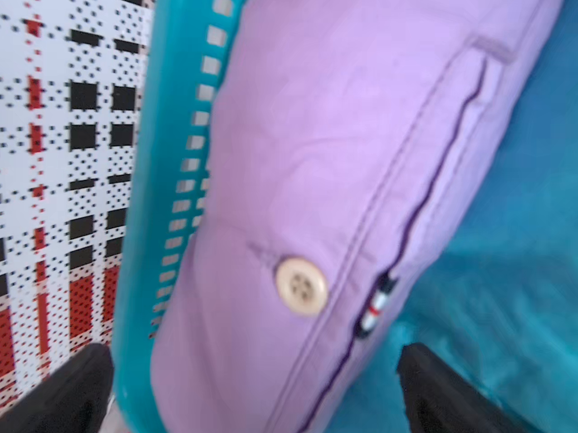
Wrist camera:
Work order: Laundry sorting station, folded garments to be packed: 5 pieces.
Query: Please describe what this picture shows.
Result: A folded lilac fabric item with a pale round button on it lies in a teal plastic container beside darker teal material, with a red, black and white patterned surface to the left and dark gripper tips at the lower edge.
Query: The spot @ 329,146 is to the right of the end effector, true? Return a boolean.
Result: true
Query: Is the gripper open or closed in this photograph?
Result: It appears to be open.
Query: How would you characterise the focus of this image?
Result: Somewhat soft and blurry.
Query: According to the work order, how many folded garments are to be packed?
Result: 5 pieces.
